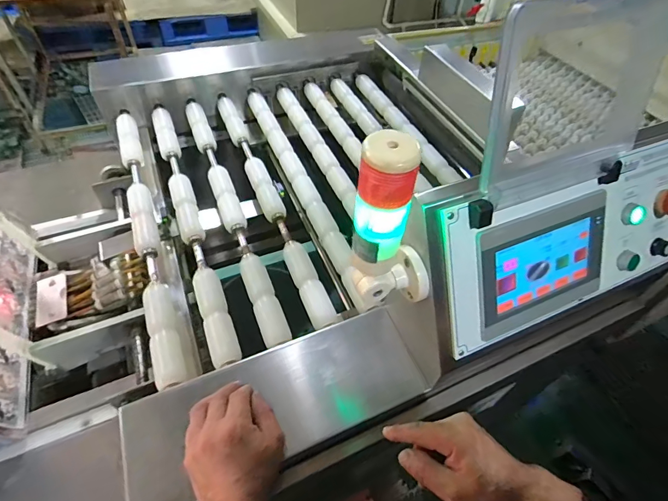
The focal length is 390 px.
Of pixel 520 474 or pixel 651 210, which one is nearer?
pixel 520 474

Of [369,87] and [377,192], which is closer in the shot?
[377,192]

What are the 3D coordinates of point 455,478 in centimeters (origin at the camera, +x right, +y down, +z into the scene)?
(11.4, 21.3, 37.3)

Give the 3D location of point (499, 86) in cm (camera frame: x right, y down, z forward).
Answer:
(14.3, -14.2, 32.8)

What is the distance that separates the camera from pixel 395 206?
0.342 metres

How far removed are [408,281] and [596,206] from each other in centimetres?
28.1

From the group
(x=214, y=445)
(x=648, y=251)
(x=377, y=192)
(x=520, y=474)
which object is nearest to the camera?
(x=377, y=192)

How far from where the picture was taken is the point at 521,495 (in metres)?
0.370

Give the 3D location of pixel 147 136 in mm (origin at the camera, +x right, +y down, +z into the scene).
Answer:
(-486, -301, 1047)

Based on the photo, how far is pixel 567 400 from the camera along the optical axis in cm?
151.8

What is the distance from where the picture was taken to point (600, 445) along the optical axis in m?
1.497

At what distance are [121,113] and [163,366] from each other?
28.48 inches

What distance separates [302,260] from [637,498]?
1.645 metres

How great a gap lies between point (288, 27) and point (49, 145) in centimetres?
156.8

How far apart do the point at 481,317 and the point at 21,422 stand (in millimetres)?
783

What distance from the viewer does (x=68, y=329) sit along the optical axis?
84.1cm

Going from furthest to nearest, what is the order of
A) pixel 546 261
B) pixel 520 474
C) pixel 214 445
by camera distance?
1. pixel 546 261
2. pixel 214 445
3. pixel 520 474

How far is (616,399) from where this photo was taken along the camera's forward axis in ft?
5.089

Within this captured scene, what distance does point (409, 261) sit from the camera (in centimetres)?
44.8

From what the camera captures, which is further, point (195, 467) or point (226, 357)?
point (226, 357)

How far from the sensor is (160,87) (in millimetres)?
1094

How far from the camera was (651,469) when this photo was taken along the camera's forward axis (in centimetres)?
146.8

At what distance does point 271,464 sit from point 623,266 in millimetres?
533
